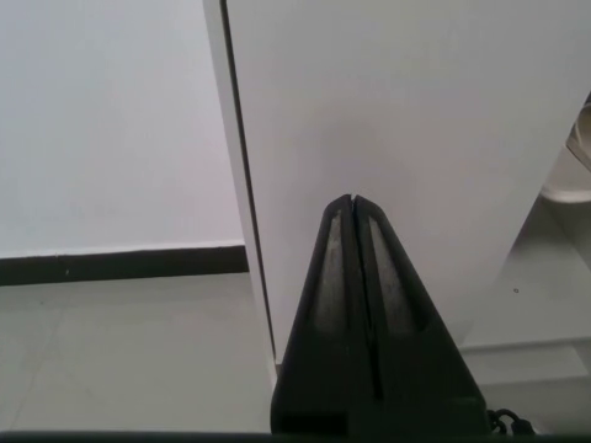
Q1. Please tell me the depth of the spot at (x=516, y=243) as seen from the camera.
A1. I'd say 62.5 centimeters.

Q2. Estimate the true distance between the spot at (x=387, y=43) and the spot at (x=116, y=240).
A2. Roughly 62.6 centimeters.

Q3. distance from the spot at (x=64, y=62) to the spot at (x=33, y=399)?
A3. 49.4 centimeters or so.

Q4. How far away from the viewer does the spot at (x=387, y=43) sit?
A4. Estimated at 22.8 centimeters.

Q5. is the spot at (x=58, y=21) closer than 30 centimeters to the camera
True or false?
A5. False

